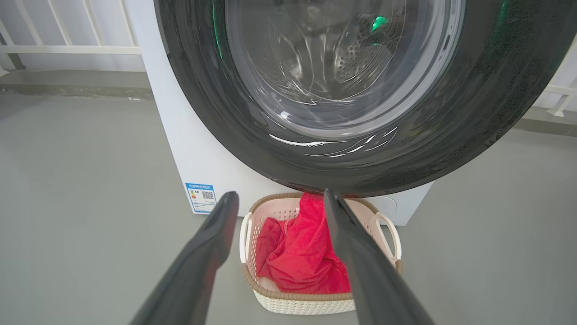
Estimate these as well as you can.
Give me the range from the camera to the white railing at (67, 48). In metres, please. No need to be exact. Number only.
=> 0.97
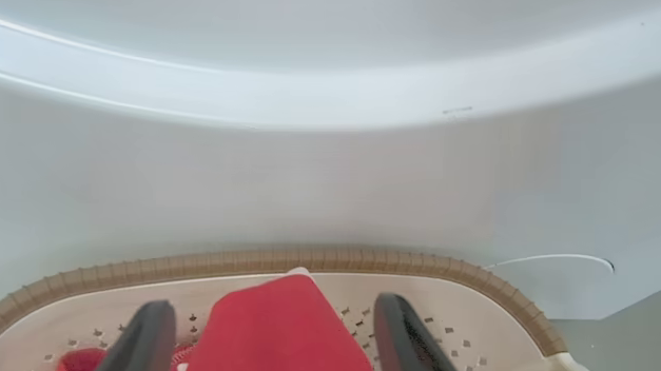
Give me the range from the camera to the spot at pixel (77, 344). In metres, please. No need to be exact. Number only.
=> 0.25
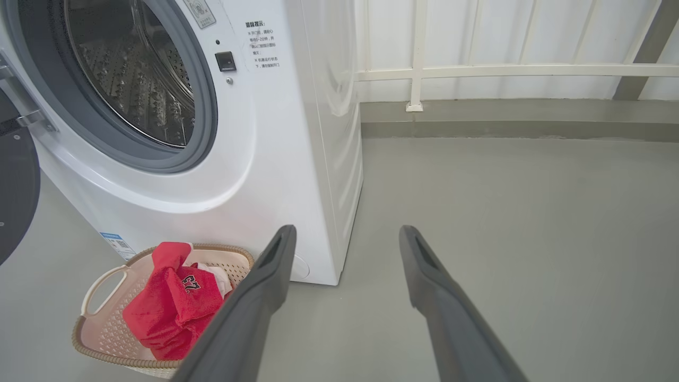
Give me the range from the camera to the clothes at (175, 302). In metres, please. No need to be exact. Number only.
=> 0.39
